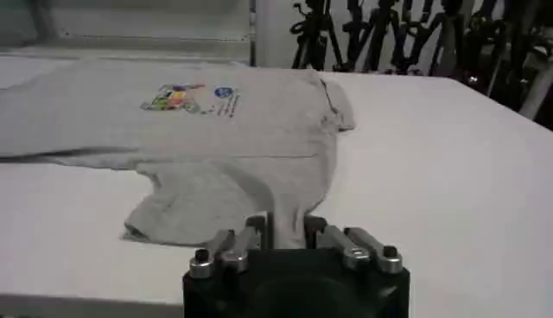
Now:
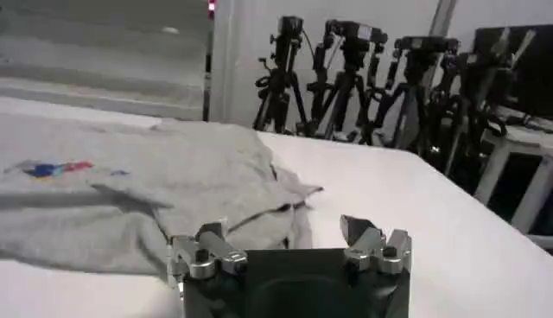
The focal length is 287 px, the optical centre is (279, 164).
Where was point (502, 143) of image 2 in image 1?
[547, 67]
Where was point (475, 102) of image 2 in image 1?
[520, 25]
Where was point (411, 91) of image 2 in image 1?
[449, 21]
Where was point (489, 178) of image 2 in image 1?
[531, 105]
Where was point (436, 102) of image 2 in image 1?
[476, 29]
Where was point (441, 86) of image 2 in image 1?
[482, 12]
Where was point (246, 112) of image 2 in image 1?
[283, 61]
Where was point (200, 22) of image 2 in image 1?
out of view
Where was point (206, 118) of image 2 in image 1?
[253, 67]
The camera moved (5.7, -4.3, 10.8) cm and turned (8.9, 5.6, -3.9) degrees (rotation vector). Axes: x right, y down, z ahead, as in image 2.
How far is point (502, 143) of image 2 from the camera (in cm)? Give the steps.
Same point in image 1: (547, 67)
Lens distortion: small
With the camera's turn undone = (547, 67) rotated by (-8.9, -5.6, 3.9) degrees = (495, 135)
Disparity in y = 135 - 143 = -8 px, too small to triangulate
Estimated depth: about 115.1 cm
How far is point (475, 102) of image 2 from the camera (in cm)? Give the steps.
Same point in image 1: (520, 25)
Lens distortion: small
With the camera's turn undone = (520, 25) rotated by (-8.9, -5.6, 3.9) degrees = (471, 98)
Disparity in x = 471 - 475 = -4 px, too small to triangulate
Estimated depth: about 119.0 cm
